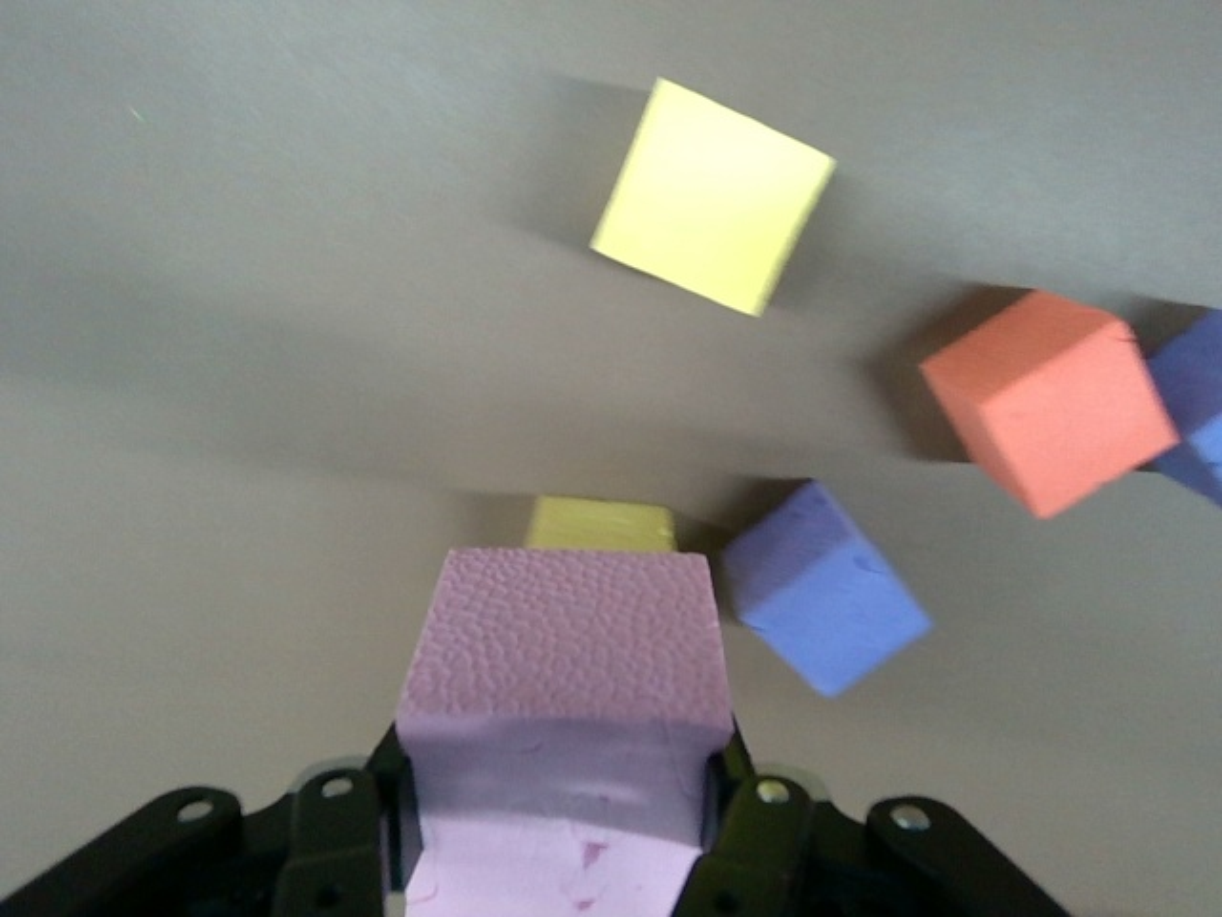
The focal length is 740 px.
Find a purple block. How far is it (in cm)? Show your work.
Location: (816, 591)
Opposite edges: (761, 524), (875, 668)
Apparent size = sqrt((875 - 761)^2 + (668 - 524)^2) = 184 px
True size: about 8.3 cm
Distance = focal length * true size / apparent size = 740 * 8.3 / 184 = 33.4 cm
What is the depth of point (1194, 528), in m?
0.377
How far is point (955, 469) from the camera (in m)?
0.363
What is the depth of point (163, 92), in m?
0.292
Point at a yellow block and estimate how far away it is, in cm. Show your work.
Location: (569, 524)
Opposite edges: (530, 521), (673, 527)
Apparent size = sqrt((673 - 530)^2 + (527 - 521)^2) = 143 px
True size: about 6.6 cm
Distance = focal length * true size / apparent size = 740 * 6.6 / 143 = 34.2 cm
